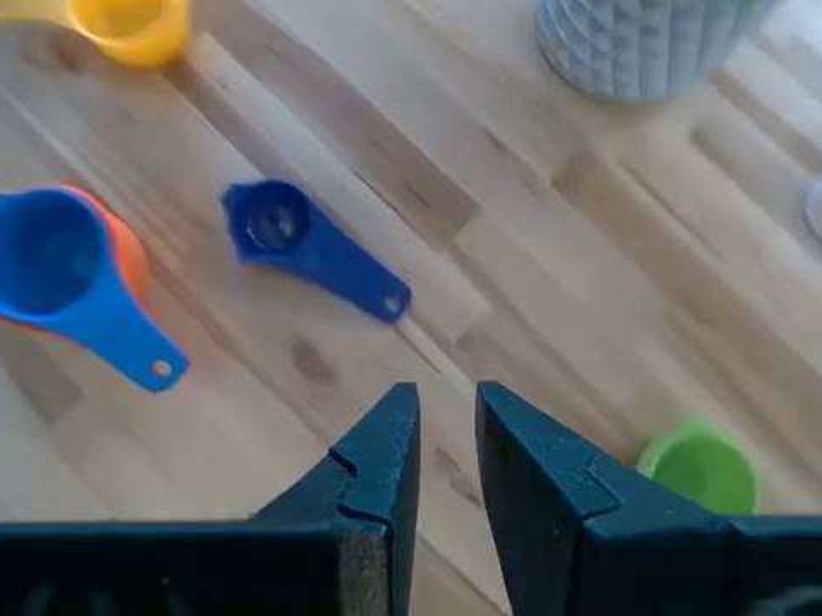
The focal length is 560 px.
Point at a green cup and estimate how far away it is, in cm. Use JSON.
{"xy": [699, 471], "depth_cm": 34.7}
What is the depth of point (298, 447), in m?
0.354
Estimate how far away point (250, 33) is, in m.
0.389
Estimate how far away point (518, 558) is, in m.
0.081
